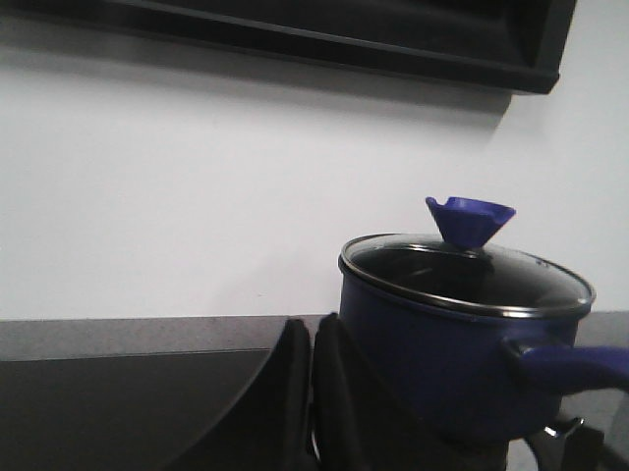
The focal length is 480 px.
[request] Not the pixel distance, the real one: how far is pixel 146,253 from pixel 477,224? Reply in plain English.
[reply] A straight line from pixel 146,253 to pixel 477,224 would be 375mm long.
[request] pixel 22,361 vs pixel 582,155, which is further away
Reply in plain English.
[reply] Looking at pixel 22,361 and pixel 582,155, the one further back is pixel 582,155.
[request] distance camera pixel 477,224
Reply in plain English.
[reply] The depth of pixel 477,224 is 319mm.
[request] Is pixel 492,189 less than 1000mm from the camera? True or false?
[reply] True
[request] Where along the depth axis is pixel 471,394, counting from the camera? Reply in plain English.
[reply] The camera's distance to pixel 471,394 comes out to 281mm.
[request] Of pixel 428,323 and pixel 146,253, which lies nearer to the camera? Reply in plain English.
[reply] When pixel 428,323 and pixel 146,253 are compared by distance to the camera, the closer is pixel 428,323.
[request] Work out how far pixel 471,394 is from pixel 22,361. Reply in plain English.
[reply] The segment joining pixel 471,394 and pixel 22,361 has a length of 400mm.
